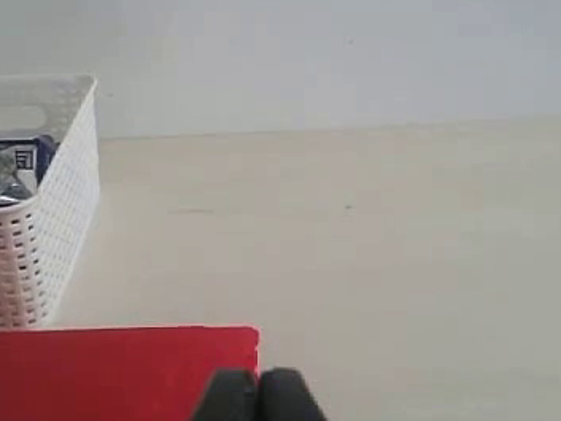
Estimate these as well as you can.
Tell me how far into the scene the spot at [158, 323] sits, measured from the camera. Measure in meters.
0.458 m
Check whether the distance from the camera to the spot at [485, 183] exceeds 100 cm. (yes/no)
No
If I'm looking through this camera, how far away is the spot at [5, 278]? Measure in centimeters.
42.7 cm
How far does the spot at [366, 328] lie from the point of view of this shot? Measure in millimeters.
452 mm
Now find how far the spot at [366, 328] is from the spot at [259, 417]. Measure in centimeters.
35.8 cm
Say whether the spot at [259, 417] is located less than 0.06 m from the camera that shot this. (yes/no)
No
